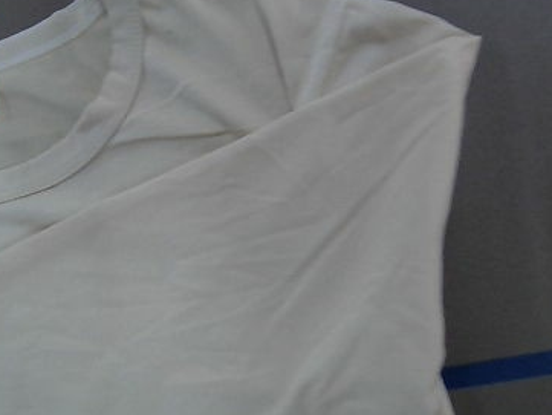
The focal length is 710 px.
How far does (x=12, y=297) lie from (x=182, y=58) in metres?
0.15

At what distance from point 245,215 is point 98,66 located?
10.8 centimetres

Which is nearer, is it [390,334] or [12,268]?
[390,334]

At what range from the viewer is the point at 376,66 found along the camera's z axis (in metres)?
0.32

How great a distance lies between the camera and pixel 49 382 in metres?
0.34

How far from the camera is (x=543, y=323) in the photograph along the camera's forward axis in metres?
0.29

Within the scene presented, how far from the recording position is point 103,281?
0.34 metres

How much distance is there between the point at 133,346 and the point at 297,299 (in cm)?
8.4

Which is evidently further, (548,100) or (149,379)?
(149,379)

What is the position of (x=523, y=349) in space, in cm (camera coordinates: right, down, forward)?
(10.2, 5.9, 29.5)

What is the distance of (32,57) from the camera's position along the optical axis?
1.195 ft

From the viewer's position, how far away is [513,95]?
30.7 cm

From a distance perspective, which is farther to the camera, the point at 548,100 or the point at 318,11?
the point at 318,11

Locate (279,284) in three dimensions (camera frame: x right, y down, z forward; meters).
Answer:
(0.001, 0.035, 0.321)

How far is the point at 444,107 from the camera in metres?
0.30

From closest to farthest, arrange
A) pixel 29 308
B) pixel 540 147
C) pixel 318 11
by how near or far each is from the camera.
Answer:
pixel 540 147, pixel 318 11, pixel 29 308

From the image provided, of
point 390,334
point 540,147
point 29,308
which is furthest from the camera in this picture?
point 29,308

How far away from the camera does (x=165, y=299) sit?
333 millimetres

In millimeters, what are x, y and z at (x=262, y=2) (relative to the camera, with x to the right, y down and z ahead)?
(-7, -95, 336)

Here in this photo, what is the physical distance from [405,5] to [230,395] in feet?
0.62

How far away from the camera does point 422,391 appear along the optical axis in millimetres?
272

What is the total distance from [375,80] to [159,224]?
0.12 metres

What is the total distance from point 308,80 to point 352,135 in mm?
33
